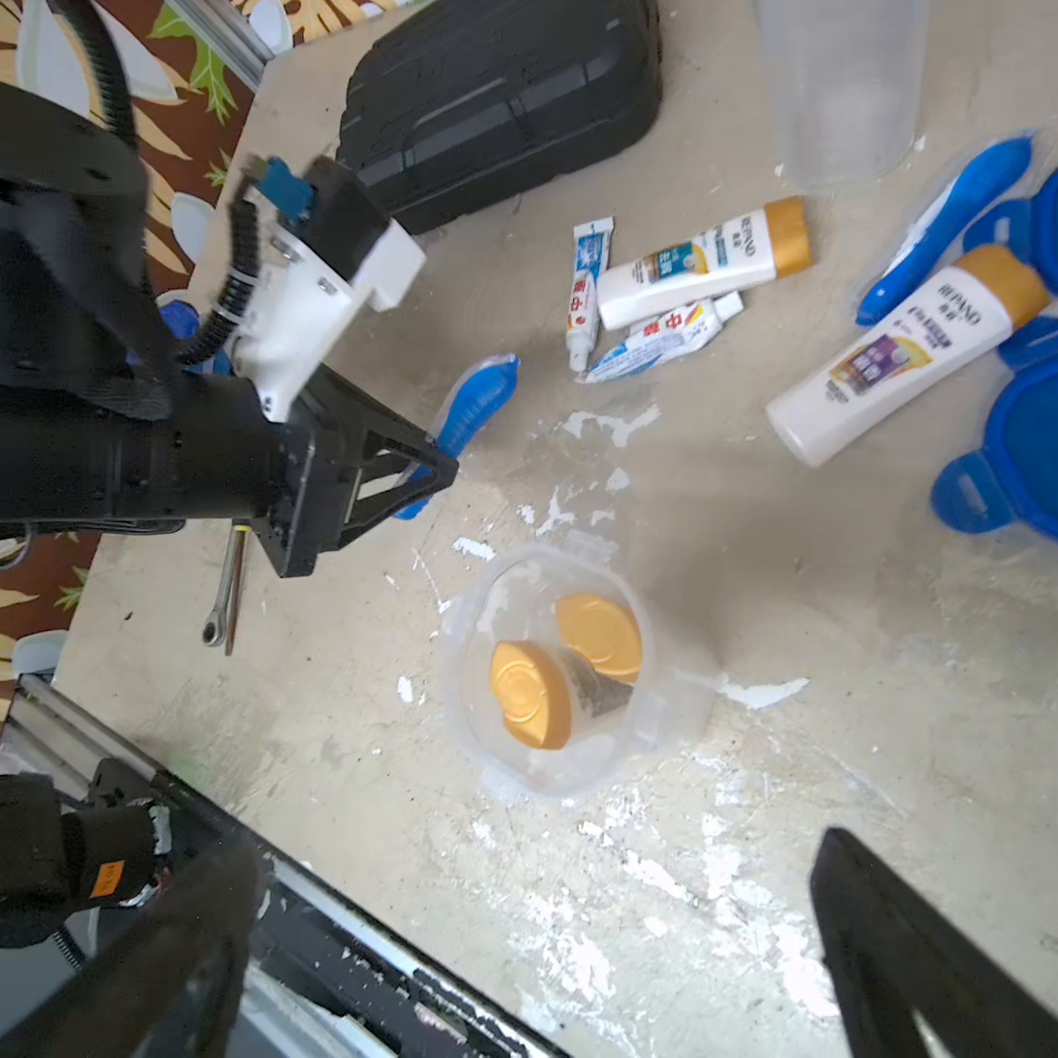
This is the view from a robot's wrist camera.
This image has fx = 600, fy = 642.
Width across the white bottle at pixel (x=978, y=299), please. Use millimetres. A rough figure will do. Format: JSON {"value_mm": 36}
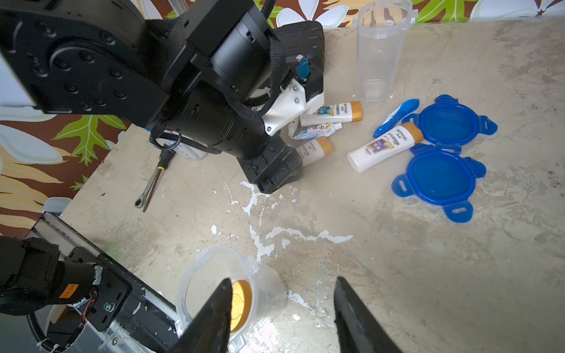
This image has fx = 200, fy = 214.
Width across the bottle at pixel (x=403, y=136), please. Use millimetres. A rough figure will do. Format: JSON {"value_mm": 36}
